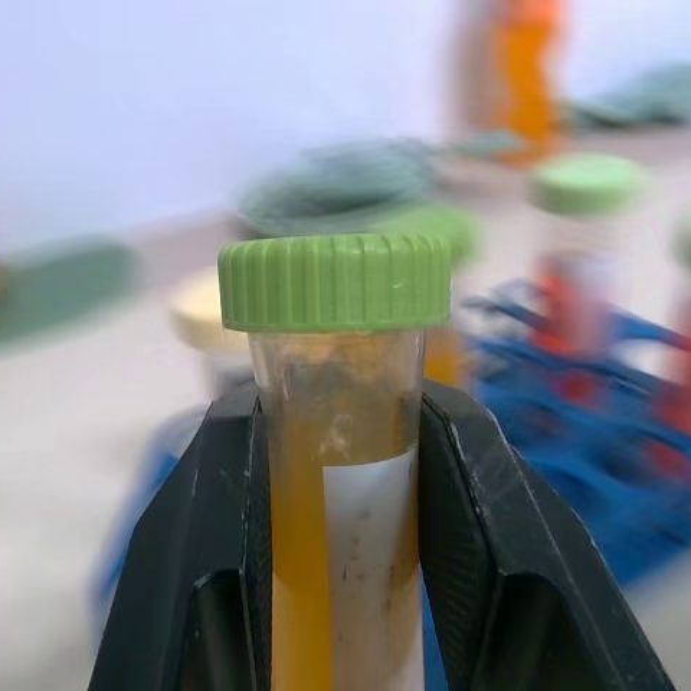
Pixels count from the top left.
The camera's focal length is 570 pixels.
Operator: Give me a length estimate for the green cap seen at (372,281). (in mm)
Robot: 32 mm.
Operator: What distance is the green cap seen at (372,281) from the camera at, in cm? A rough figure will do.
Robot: 7 cm.
